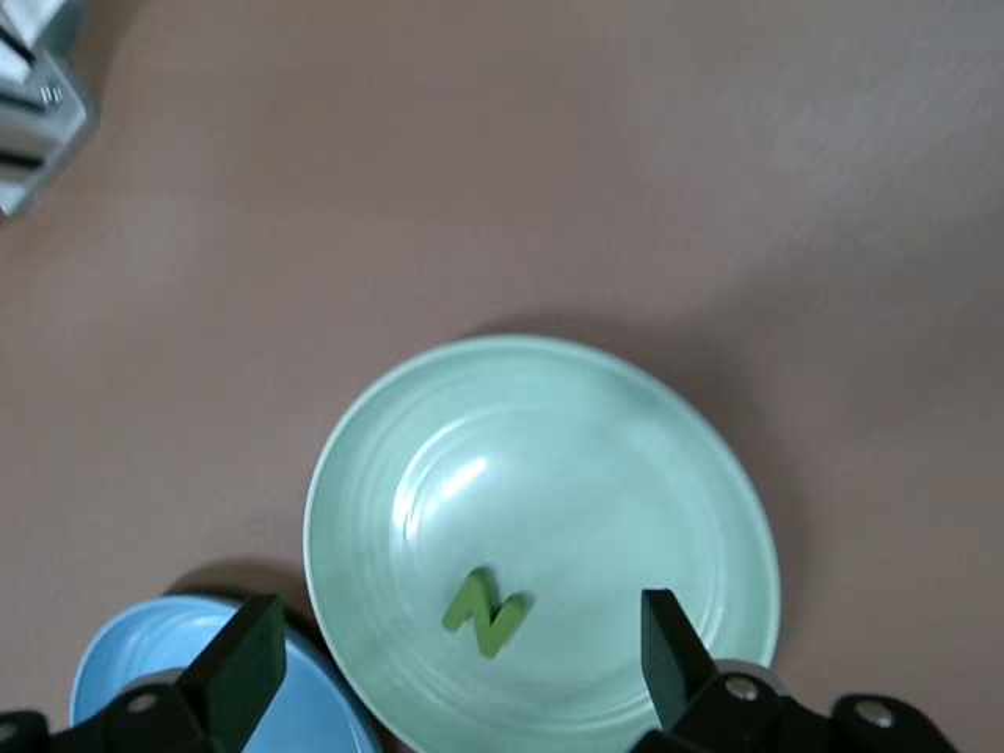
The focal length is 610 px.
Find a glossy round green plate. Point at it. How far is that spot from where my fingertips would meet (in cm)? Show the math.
Where the fingertips would meet: at (465, 600), depth ≈ 16.4 cm
Glossy round green plate: at (628, 425), depth ≈ 24.3 cm
Forward = object depth - fingertip depth = 24.3 - 16.4 = 7.9 cm
Right of the fingertips ≈ 6.0 cm
Down from the fingertips ≈ -4.1 cm
Total distance = √(forward² + right² + down²) = √(7.9² + 6.0² + (-4.1)²) = 10.7 cm
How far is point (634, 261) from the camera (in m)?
0.24
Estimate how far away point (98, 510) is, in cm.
34.7
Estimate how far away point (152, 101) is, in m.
0.30
